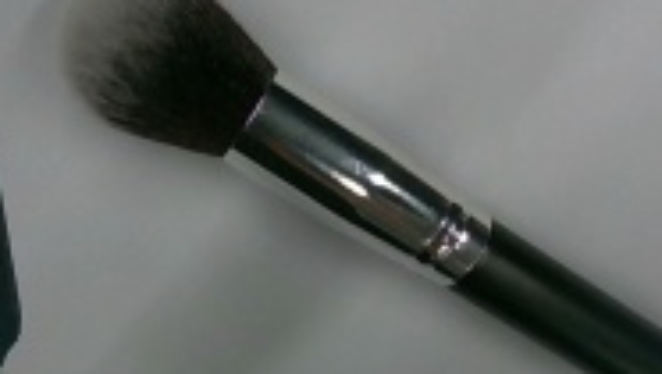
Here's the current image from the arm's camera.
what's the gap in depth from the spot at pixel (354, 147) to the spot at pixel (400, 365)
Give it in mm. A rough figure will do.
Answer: 22
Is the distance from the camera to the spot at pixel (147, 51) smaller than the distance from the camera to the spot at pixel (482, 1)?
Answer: yes
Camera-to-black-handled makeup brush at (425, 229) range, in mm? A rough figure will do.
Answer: 145
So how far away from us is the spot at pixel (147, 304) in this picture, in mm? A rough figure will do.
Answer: 156
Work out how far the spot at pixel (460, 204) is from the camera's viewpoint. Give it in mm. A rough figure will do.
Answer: 149
